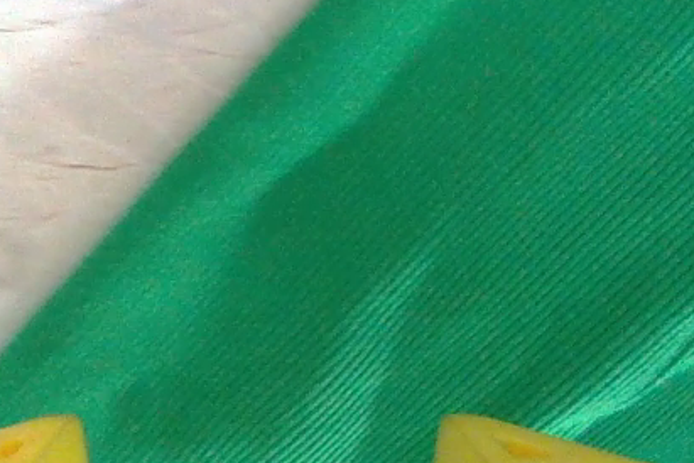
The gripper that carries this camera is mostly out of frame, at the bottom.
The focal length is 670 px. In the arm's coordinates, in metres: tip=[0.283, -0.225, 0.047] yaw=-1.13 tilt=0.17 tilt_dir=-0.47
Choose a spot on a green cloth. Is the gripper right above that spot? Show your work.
Green cloth: pixel (504, 190)
Spot straight below the gripper: (238, 344)
Error right in the image ≈ 0.045 m
Error up in the image ≈ 0.028 m
Image right, in the arm's axes = (cos(yaw), sin(yaw)) = (cos(-1.13), sin(-1.13)) = (0.427, -0.904)
Image up, in the arm's axes = (-sin(yaw), cos(yaw)) = (0.904, 0.427)
Move = error right × image right + error up × image up = 0.045 × (0.427, -0.904) + 0.028 × (0.904, 0.427) = (0.045, -0.029) m
Goal = tip + move = (0.283, -0.225) + (0.045, -0.029) = (0.328, -0.254) m
Distance to move = √(0.045² + (-0.029)²) = 0.054 m
Lined up (within 0.02 m)? 0.054 ≥ 0.02, so no
